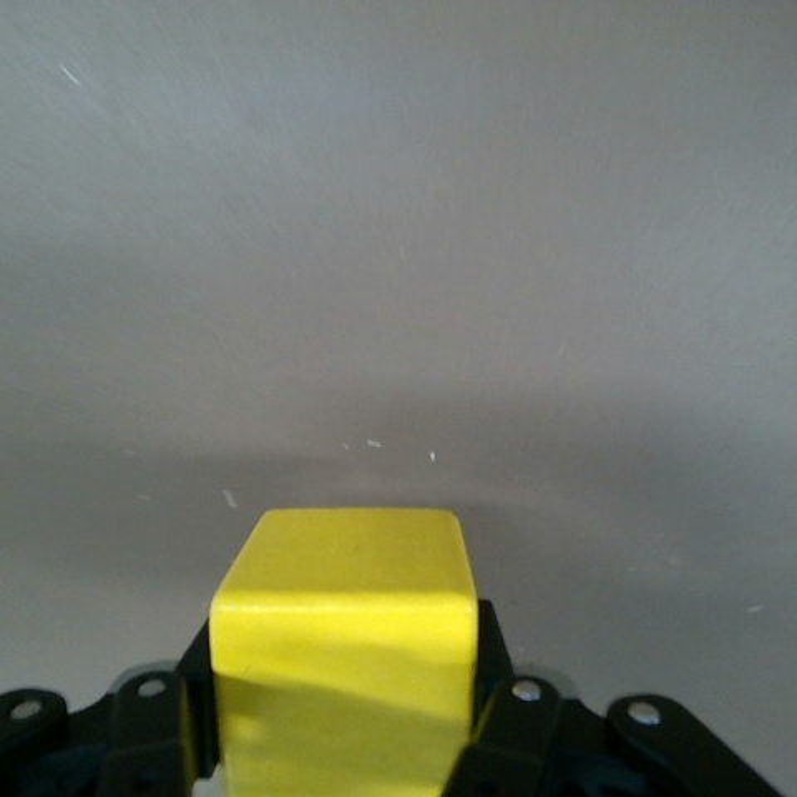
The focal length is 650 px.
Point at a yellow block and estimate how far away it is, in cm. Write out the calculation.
Position in the image: (344, 606)
Opposite edges: (211, 652), (475, 652)
Span in the image = 475 - 211 = 264 px
Physical span ≈ 5.1 cm
Distance from the camera = focal length · physical span / span in the image = 650 · 5.1 / 264 = 12.6 cm
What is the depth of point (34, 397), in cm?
21.6
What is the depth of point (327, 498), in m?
0.222
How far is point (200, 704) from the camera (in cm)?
12.6
